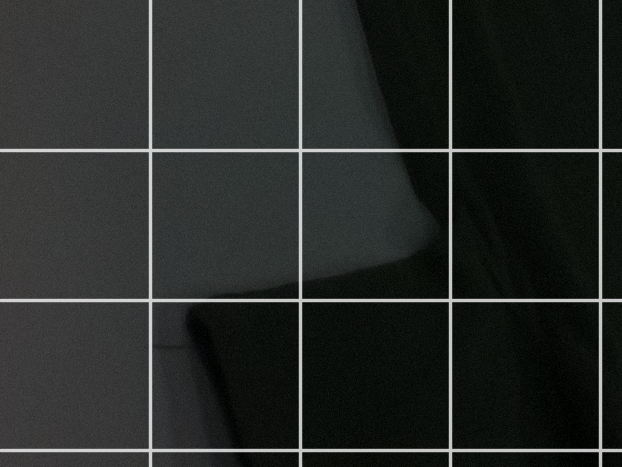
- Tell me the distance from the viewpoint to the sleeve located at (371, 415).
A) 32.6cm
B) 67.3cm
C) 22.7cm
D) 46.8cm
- C)
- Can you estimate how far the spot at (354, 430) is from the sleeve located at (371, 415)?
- 0.7cm
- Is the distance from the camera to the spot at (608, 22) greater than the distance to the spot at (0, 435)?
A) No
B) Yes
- B)
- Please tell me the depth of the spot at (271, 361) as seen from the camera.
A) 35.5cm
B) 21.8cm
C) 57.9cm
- B)
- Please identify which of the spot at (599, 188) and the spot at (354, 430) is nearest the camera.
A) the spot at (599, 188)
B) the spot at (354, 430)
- B)
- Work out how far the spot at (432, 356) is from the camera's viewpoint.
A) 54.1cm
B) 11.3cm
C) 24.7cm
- C)
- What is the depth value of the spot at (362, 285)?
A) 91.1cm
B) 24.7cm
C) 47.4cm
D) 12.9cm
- B)
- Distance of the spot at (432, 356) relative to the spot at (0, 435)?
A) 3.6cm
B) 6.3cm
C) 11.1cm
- C)
